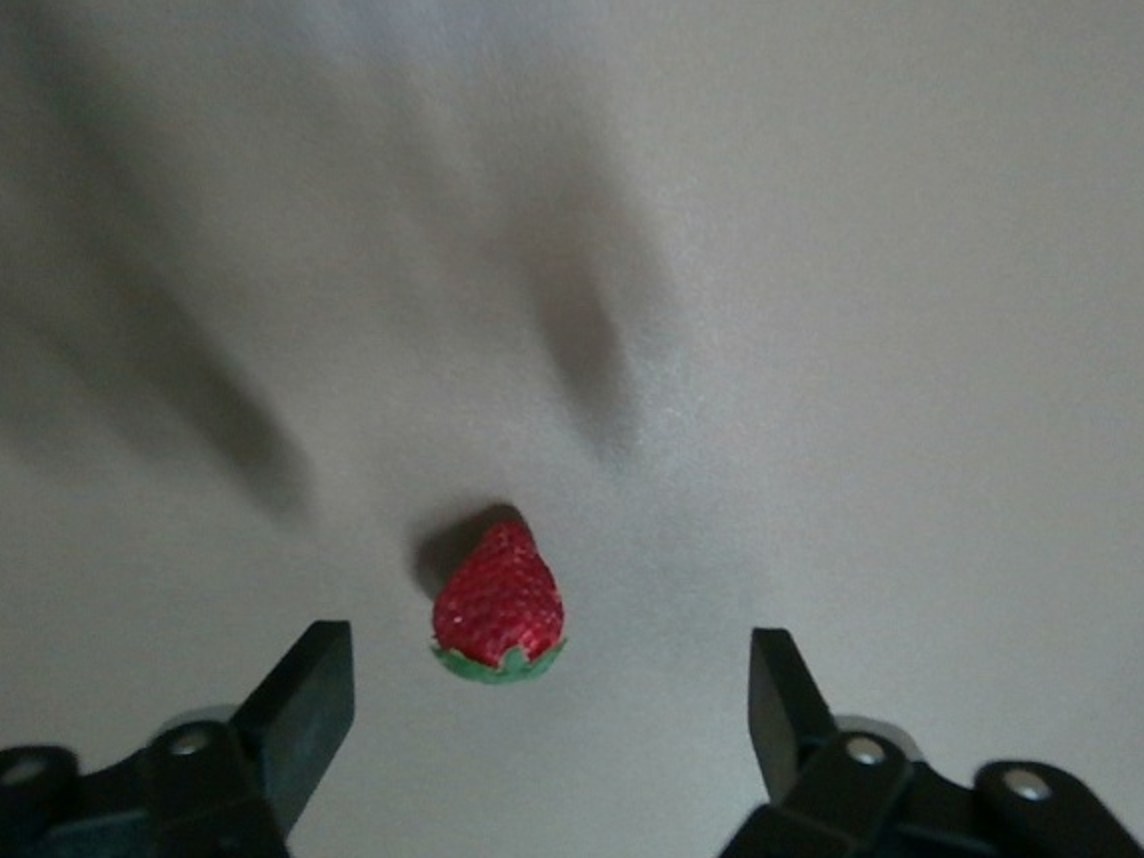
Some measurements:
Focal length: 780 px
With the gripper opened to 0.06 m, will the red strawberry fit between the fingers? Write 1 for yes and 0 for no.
1
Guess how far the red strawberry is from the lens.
The red strawberry lies at roughly 0.175 m from the camera.
